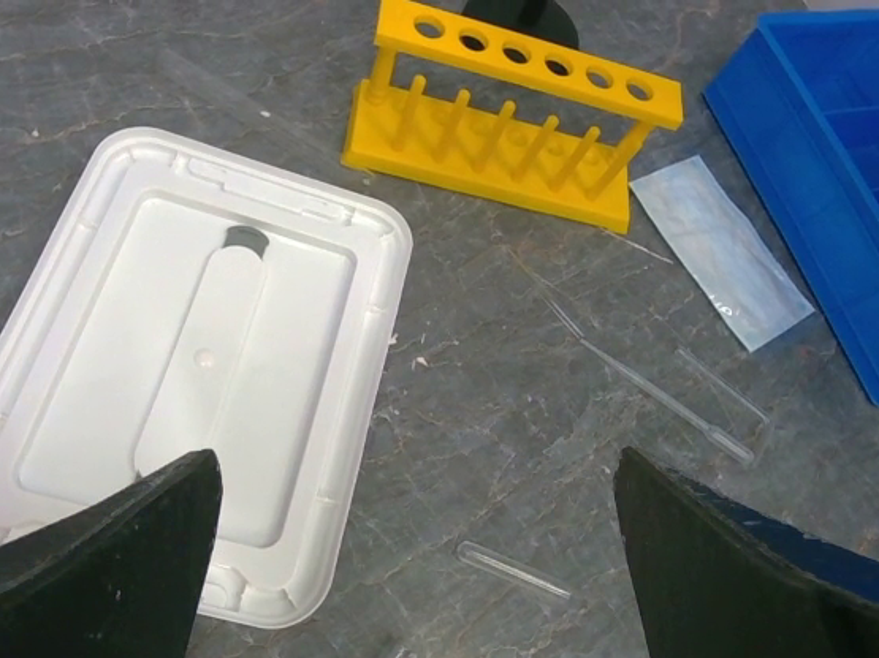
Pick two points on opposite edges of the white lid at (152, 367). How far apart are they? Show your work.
True span ≈ 22.1 cm
Endpoints: (3, 331), (368, 420)
Span in the image = √((368 − 3)² + (420 − 331)²) = 376 px
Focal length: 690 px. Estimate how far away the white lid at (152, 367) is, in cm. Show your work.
Depth = focal length × true span / span in the image = 690 × 22.1 / 376 = 40.6 cm
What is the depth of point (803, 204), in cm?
58.0
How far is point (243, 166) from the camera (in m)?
0.471
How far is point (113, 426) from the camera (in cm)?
39.9
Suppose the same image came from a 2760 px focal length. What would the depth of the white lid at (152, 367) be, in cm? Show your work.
Depth = focal length × true span / span in the image = 2760 × 22.1 / 376 = 162.2 cm
